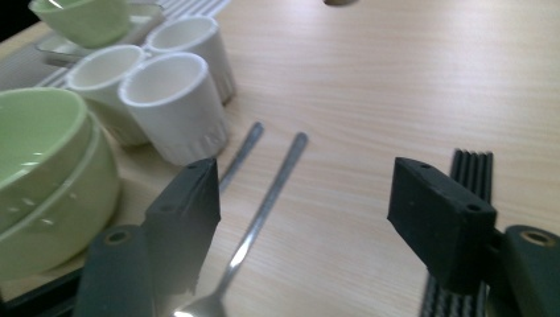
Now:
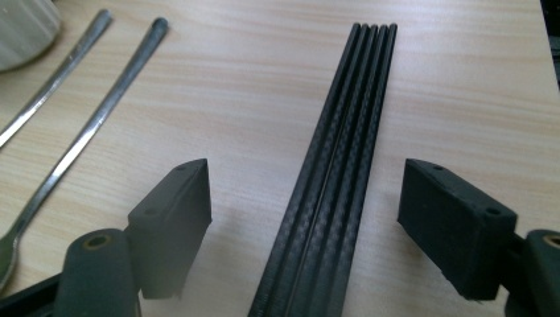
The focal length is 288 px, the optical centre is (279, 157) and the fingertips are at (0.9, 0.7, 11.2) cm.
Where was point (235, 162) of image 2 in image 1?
[374, 255]
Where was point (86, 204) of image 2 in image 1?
[266, 275]
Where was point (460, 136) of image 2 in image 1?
out of view
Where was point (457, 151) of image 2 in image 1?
out of view
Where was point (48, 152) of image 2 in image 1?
[231, 231]
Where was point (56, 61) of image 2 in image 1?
[226, 159]
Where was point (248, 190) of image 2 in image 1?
[389, 279]
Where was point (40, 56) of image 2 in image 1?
[217, 154]
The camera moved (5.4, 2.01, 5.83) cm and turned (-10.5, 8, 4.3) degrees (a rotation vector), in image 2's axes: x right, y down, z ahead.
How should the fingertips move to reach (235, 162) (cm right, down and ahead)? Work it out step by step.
Same point in image 1: (374, 255)
Lens distortion: small
Without the rotation = (374, 255) rotated by (10.5, -8, -4.3) degrees = (333, 191)
Shift in x = 333 − 235 = 98 px
Pixels from centre = 333 − 279 = 54 px
Depth = (focal length × move right − pixels from centre × move ahead) ÷ shift = (288 × 5.4 − 54 × 5.83) ÷ 98 = (1555.2 − 314.82) ÷ 98 = 1240.38 ÷ 98 = 12.7 cm
Right of the camera = (x − centre x) × depth ÷ focal length = (235 − 279) × 12.7 ÷ 288 = -1.9 cm
Down from the camera = (y − centre y) × depth ÷ focal length = (162 − 157) × 12.7 ÷ 288 = 0.2 cm
Offset = (right, down, depth) − fingertips = (-1.9, 0.2, 12.7) − (0.9, 0.7, 11.2) = (-2.8, -0.5, 1.5) cm
Between the fingers? no
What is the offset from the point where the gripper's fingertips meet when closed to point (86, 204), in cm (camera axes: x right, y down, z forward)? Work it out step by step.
Same point in image 1: (266, 275)
Lens distortion: small
Without the rotation = (266, 275) rotated by (10.5, -8, -4.3) degrees = (234, 220)
Shift in x = 234 − 86 = 148 px
Pixels from centre = 234 − 279 = -45 px
Depth = (focal length × move right − pixels from centre × move ahead) ÷ shift = (288 × 5.4 − (-45) × 5.83) ÷ 148 = (1555.2 − (-262.35)) ÷ 148 = 1817.55 ÷ 148 = 12.3 cm
Right of the camera = (x − centre x) × depth ÷ focal length = (86 − 279) × 12.3 ÷ 288 = -8.2 cm
Down from the camera = (y − centre y) × depth ÷ focal length = (204 − 157) × 12.3 ÷ 288 = 2.0 cm
Offset = (right, down, depth) − fingertips = (-8.2, 2.0, 12.3) − (0.9, 0.7, 11.2) = (-9.1, 1.3, 1.1) cm
Between the fingers? no
